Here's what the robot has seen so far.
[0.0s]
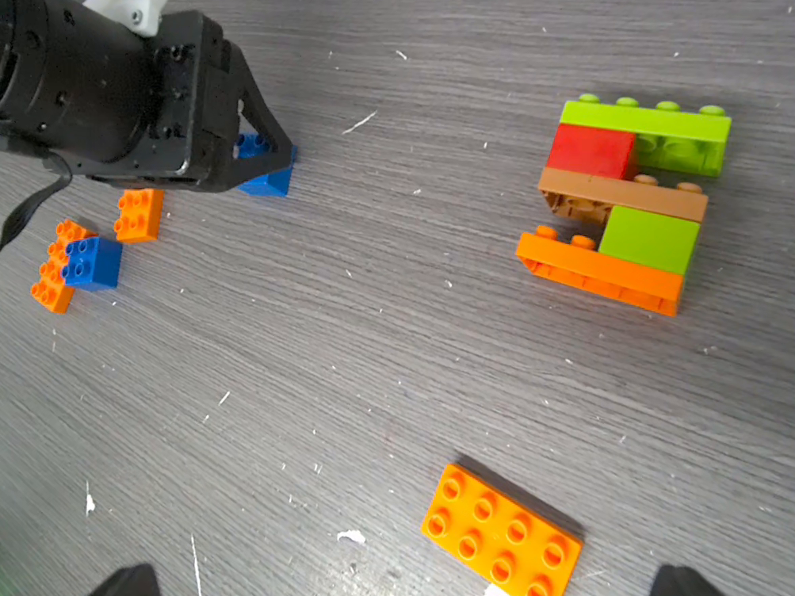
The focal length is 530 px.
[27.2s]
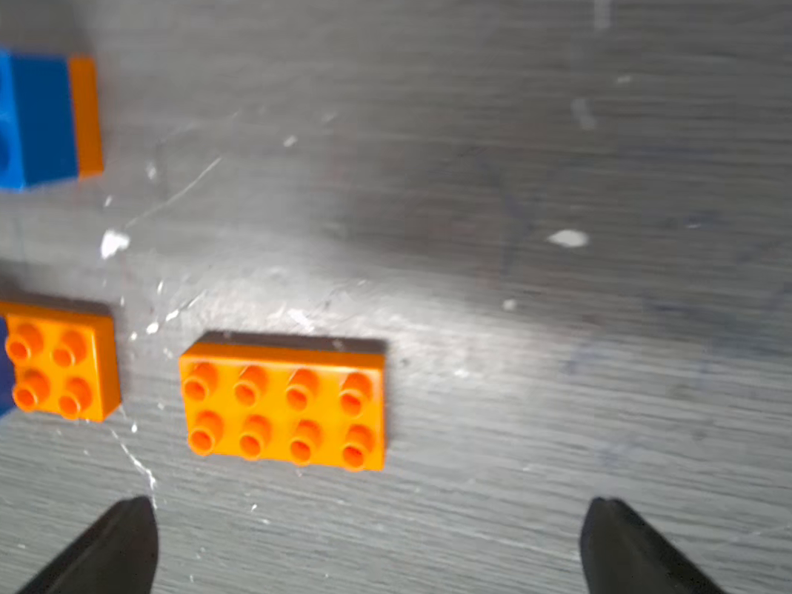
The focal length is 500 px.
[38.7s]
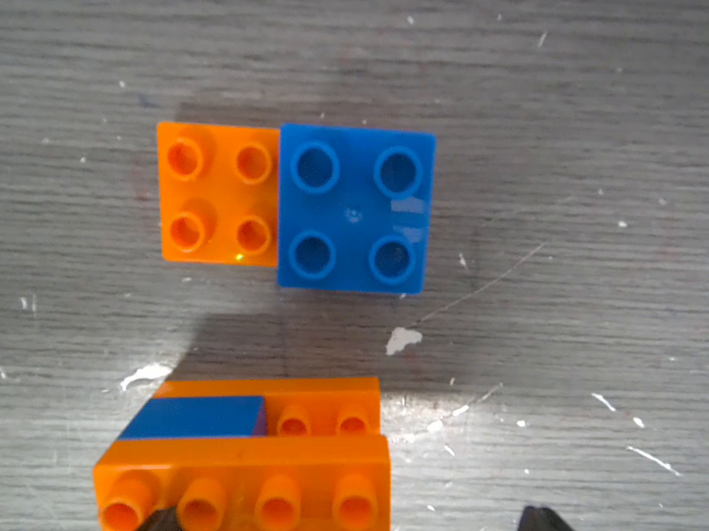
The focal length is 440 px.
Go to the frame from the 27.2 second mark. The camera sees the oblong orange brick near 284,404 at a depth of 145 millimeters.
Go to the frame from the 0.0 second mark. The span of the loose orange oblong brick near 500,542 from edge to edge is 34 millimeters.
